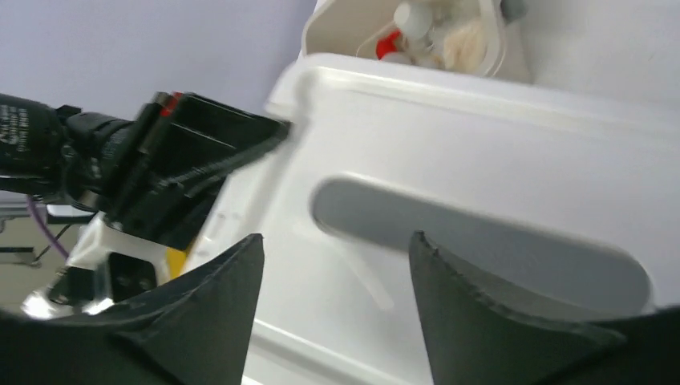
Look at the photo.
Only counting the approach direction, the matt grey inset is forward of the fingertip plane by 34 millimeters.
The side offset from the fingertips to the matt grey inset works out to 28 millimeters to the right.
